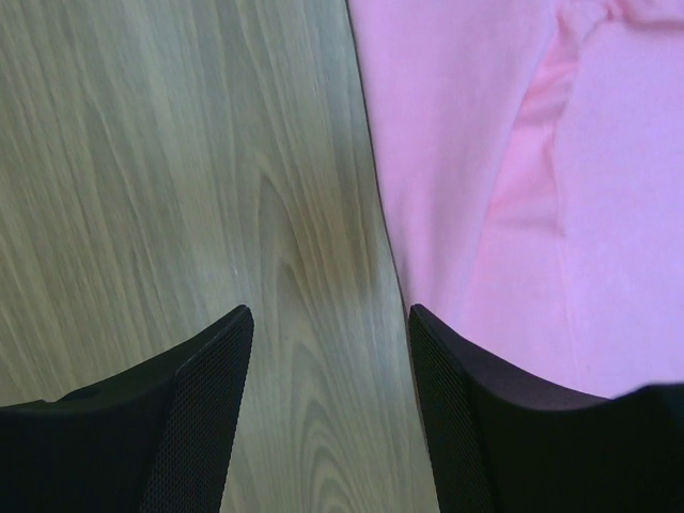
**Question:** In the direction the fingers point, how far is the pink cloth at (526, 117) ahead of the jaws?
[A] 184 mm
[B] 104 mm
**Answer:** B

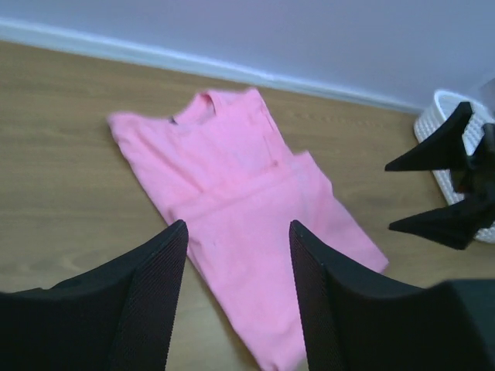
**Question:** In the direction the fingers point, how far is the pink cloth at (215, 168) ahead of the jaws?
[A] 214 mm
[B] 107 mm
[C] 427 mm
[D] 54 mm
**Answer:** A

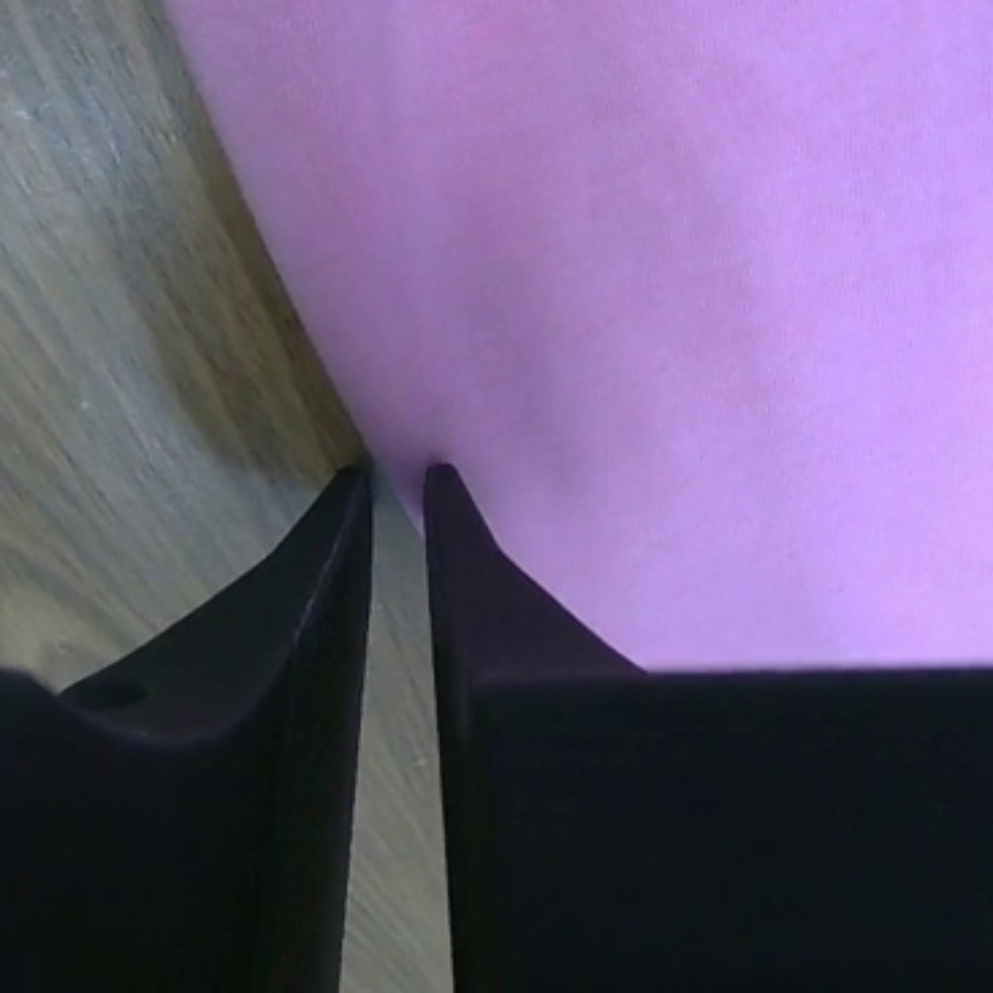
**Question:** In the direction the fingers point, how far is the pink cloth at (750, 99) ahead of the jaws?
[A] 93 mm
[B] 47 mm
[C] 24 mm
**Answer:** C

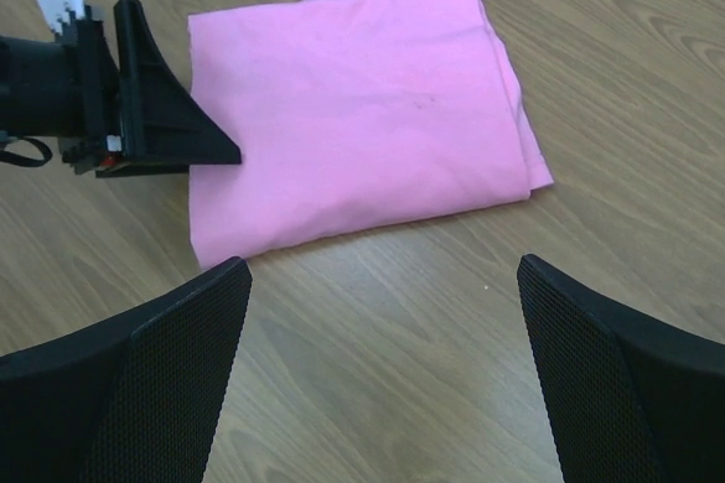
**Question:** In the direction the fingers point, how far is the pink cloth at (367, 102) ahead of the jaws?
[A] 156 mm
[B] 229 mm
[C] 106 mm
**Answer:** B

